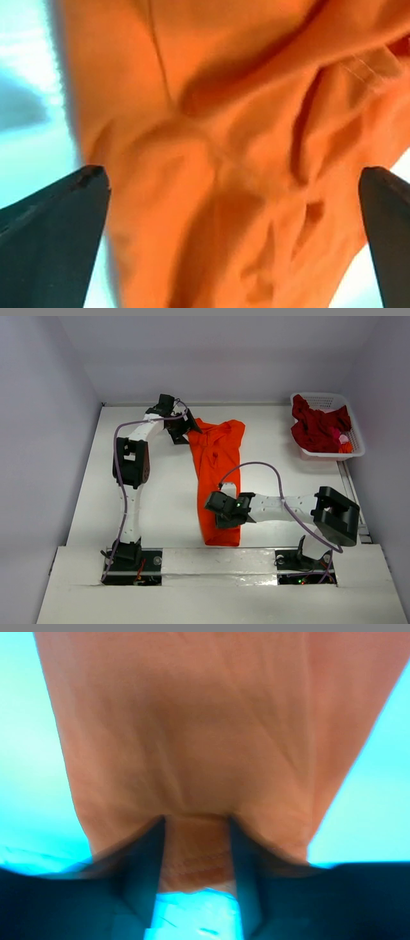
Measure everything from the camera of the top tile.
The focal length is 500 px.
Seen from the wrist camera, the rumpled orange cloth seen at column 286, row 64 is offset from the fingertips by 2 cm right.
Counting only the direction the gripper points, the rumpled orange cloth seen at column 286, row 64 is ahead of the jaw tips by 4 cm.
